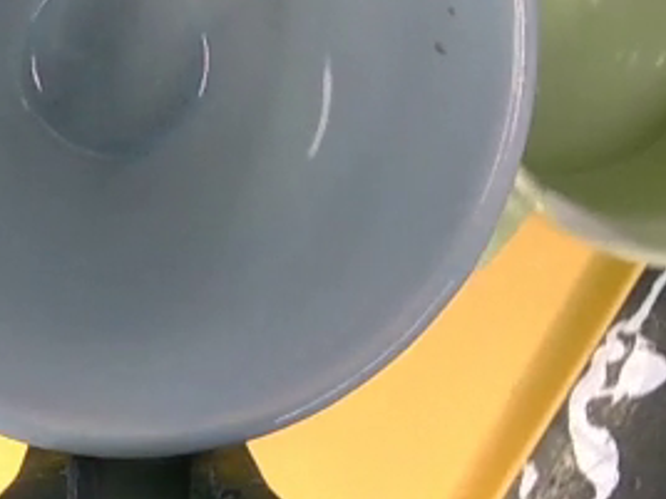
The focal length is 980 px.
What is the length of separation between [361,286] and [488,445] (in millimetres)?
182

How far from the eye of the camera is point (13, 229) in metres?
0.13

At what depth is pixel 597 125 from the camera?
269 millimetres

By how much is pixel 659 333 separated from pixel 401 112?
7.52 inches

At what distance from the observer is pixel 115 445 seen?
0.353ft

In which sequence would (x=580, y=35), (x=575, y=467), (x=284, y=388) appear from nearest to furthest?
(x=284, y=388) → (x=580, y=35) → (x=575, y=467)

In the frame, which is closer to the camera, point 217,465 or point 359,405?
point 217,465

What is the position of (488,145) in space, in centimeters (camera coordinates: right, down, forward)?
(1.6, -1.1, 11.1)

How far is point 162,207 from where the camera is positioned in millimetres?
134

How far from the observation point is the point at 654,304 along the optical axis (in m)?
0.29

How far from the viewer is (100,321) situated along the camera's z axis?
4.68 inches

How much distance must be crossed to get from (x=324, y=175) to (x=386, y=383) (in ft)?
0.53

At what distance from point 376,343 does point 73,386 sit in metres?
0.04

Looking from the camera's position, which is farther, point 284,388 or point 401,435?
point 401,435

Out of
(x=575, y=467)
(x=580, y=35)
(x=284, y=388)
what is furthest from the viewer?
(x=575, y=467)

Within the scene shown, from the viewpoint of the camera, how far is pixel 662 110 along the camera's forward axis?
0.27 m

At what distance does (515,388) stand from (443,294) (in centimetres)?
17.9

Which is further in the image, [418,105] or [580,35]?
[580,35]

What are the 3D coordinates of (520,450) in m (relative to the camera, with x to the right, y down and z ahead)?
(0.052, 0.057, 0.285)

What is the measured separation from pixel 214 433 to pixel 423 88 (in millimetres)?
46

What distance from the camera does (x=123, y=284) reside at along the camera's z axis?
0.12 meters

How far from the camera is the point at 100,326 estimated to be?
11.8 cm

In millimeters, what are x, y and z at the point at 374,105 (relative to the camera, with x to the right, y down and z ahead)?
(5, -18, 123)
